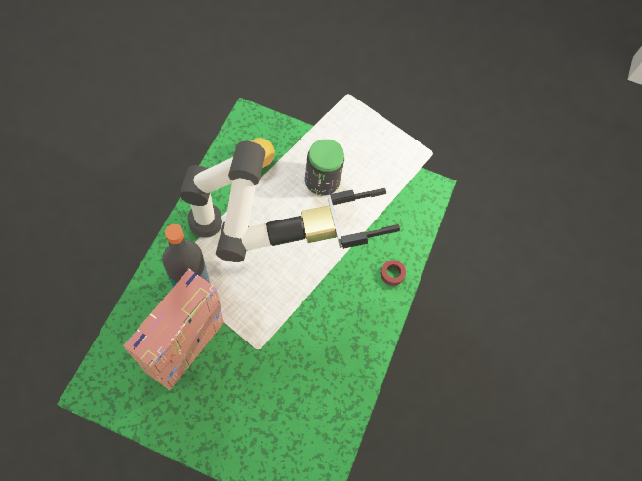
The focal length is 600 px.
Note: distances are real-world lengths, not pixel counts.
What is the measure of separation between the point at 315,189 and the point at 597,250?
50.67 inches

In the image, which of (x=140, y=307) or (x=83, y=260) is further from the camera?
(x=83, y=260)

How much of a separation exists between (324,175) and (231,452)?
606 millimetres

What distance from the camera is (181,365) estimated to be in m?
1.190

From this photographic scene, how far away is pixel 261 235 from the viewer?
114.3 cm

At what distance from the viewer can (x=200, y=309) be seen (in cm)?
108.4

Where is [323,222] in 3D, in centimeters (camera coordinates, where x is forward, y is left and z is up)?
(114.6, -0.4, 3.3)

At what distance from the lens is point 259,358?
126.2 cm

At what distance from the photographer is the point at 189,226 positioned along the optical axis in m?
1.350

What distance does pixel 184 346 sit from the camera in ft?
3.718

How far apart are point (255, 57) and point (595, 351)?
1.672m

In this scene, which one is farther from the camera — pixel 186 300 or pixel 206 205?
pixel 206 205

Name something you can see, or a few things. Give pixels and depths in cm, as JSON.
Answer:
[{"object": "jar", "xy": [324, 167], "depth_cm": 131.7}, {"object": "box", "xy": [177, 330], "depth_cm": 105.3}]

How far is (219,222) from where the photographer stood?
4.410 ft

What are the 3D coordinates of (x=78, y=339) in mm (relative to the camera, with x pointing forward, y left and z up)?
(1918, 773, -314)

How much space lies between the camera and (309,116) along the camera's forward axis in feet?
7.668

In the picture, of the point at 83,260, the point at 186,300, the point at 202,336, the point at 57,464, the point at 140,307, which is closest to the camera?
the point at 186,300

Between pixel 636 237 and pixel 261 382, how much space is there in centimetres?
163.7
